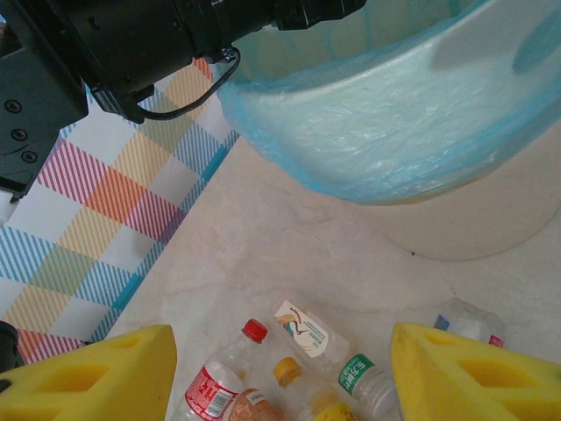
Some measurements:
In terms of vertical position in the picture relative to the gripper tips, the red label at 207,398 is further down.
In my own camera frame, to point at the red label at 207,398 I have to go down.
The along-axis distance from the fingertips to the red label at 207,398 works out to 20.5 cm.
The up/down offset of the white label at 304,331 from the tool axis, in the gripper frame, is 21.6 cm down.
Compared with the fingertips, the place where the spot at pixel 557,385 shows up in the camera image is lower.
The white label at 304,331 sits 30.8 cm from the gripper's fingertips.
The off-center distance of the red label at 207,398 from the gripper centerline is 8.7 cm left.
